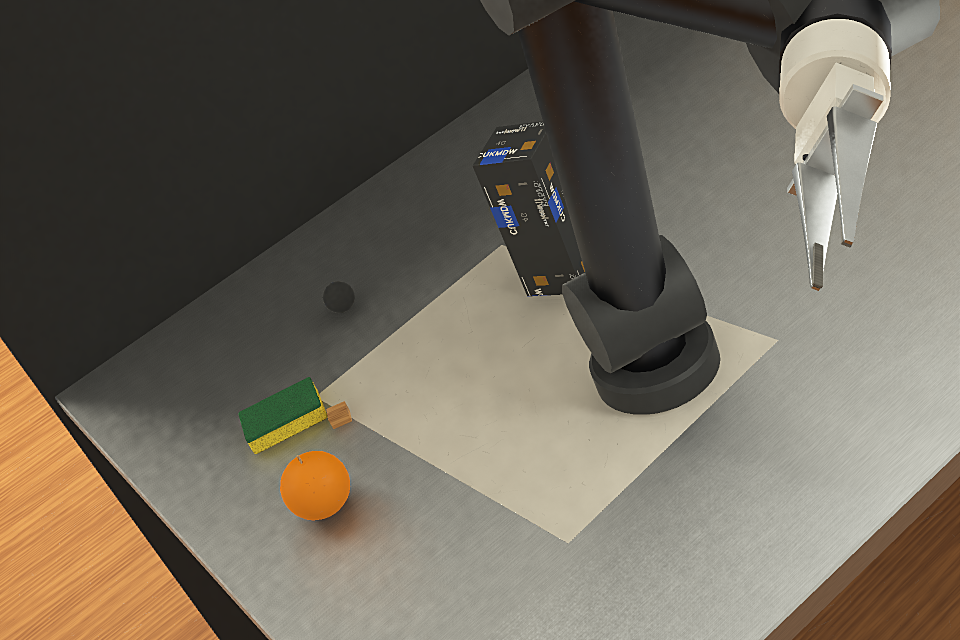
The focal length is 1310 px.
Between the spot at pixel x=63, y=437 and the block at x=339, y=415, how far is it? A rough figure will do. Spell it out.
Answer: One hundred sixty-seven centimetres
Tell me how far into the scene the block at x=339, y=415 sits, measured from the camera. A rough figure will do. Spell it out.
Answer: One hundred forty-three centimetres
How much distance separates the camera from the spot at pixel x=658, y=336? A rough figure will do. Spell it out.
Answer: One hundred twenty-four centimetres
